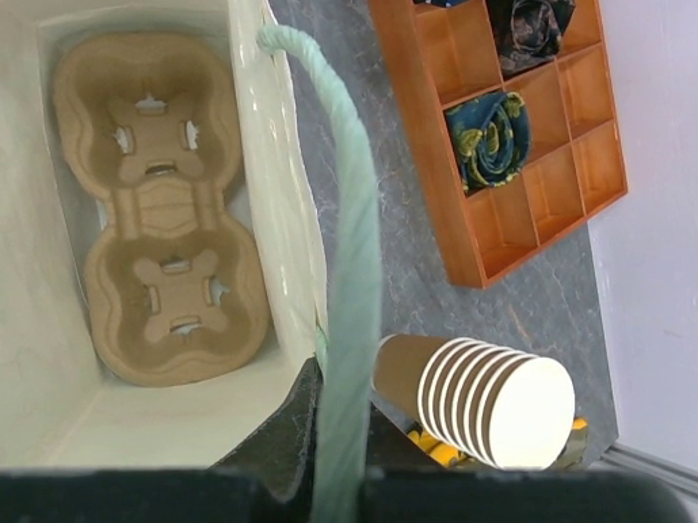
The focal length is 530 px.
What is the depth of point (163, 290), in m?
0.352
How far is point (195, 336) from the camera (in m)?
0.355
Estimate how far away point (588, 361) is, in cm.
70.6
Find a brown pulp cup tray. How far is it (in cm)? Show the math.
Pixel: (144, 99)
Endpoints: (133, 33), (189, 380)
Span in pixels = √((189 - 133)² + (380 - 33)²) = 351 px
True span ≈ 22.1 cm
Distance = focal length × true span / span in pixels = 530 × 22.1 / 351 = 33.4 cm
